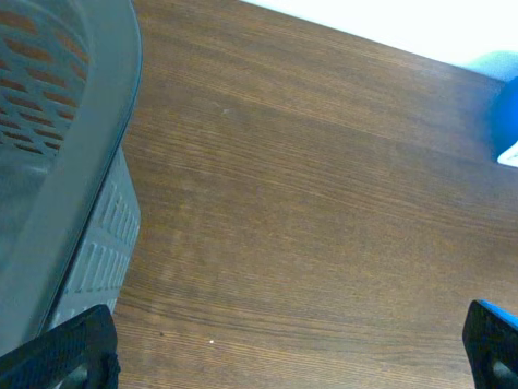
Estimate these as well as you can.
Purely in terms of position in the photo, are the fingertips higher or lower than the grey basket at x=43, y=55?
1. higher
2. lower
2
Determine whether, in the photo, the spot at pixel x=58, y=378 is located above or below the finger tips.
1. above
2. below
2
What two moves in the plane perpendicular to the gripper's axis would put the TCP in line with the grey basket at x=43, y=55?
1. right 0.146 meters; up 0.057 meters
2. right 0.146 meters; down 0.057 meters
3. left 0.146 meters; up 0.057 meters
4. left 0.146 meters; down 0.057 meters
3
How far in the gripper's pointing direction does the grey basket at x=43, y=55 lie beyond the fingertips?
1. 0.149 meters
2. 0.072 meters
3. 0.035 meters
1
